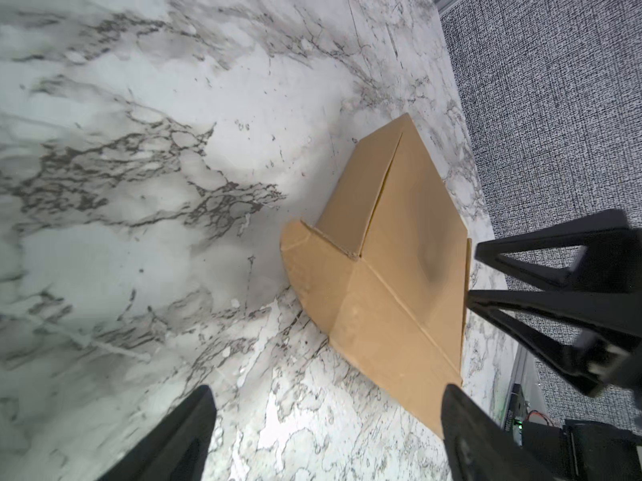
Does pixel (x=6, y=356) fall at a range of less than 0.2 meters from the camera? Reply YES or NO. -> YES
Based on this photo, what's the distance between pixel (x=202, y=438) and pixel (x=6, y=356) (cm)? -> 6.7
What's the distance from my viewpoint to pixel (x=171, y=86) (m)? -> 0.139
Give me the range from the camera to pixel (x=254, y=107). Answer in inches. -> 6.9
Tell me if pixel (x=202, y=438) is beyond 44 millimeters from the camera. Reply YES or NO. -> YES
